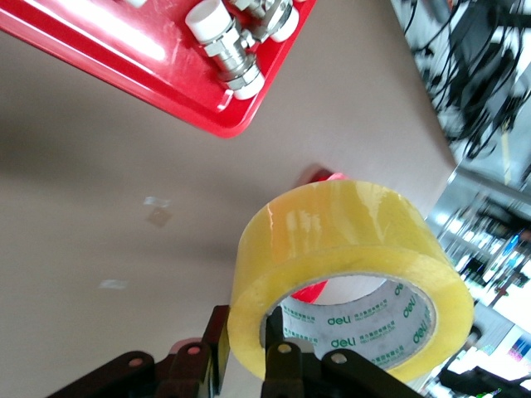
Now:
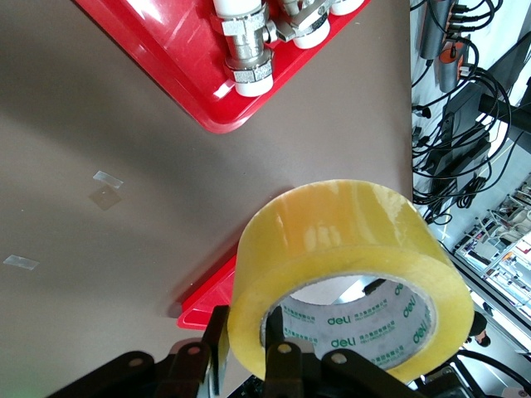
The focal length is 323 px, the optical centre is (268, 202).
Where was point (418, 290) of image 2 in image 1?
moved
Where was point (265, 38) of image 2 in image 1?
[244, 46]
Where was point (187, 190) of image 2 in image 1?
[222, 192]
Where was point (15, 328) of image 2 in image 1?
[123, 338]
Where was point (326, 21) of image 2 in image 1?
[292, 10]
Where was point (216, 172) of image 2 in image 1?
[242, 170]
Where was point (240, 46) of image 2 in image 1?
[225, 60]
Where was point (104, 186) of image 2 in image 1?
[154, 208]
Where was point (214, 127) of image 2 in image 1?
[227, 133]
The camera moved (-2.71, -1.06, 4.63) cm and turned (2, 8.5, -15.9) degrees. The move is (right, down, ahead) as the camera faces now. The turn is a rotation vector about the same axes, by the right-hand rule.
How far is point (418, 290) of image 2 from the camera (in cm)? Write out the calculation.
Match in image 1: it moved, so can't triangulate
Depth by eye ≈ 12.5 cm
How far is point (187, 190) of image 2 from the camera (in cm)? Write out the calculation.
Match in image 1: (222, 192)
Lens distortion: small
With the camera's turn undone = (222, 192) rotated by (-2, -8.5, 15.9) degrees = (176, 184)
Parallax in x = 176 − 187 = -11 px
Pixels from centre = 176 − 268 = -92 px
Depth = (focal length × move right − pixels from centre × move ahead) / parallax = (323 × (-2.71) − (-92) × 4.63) / (-11) = (-875.33 − (-425.96)) / (-11) = -449.37 / (-11) = 40.9 cm
